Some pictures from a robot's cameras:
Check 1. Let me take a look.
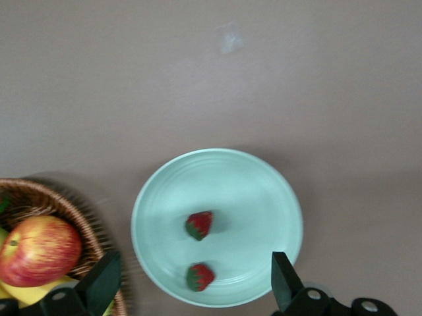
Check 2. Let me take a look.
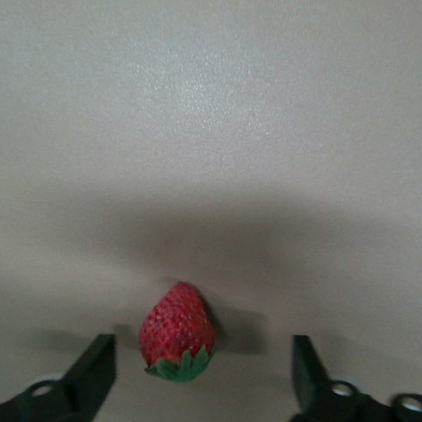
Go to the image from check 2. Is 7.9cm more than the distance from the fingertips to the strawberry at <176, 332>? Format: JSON {"value": true}
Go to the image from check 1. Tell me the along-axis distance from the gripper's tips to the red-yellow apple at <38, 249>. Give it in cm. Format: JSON {"value_cm": 8.9}
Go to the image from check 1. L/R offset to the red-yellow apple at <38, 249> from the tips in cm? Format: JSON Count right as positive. {"right_cm": -16.7}
